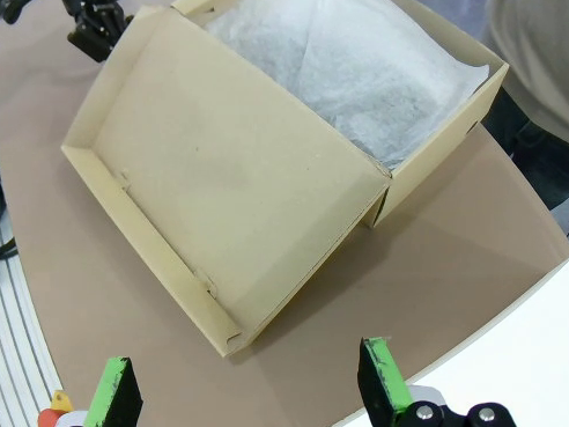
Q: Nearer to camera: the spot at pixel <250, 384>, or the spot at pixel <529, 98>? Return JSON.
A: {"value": "spot at pixel <250, 384>"}
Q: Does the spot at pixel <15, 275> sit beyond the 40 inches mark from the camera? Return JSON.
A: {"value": false}
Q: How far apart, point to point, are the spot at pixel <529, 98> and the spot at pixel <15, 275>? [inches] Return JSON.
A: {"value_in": 35.1}
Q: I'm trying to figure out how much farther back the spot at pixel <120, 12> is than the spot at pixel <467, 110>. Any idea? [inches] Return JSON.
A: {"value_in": 4.2}
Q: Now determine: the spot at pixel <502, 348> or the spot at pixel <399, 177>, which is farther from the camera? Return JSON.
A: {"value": "spot at pixel <399, 177>"}
